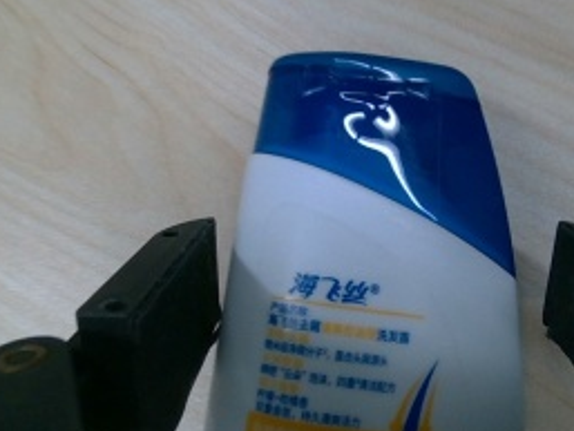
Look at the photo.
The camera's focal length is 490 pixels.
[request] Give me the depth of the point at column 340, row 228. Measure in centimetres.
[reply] I'd estimate 8.1 cm.
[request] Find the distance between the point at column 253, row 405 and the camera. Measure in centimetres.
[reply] Maybe 8.0 cm.
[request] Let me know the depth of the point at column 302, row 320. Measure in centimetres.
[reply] The depth is 7.9 cm.
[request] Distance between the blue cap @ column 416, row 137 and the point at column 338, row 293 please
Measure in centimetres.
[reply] Roughly 3.0 cm.
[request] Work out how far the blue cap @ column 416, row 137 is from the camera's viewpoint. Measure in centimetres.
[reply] Approximately 8.3 cm.
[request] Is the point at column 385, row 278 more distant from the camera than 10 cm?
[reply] no
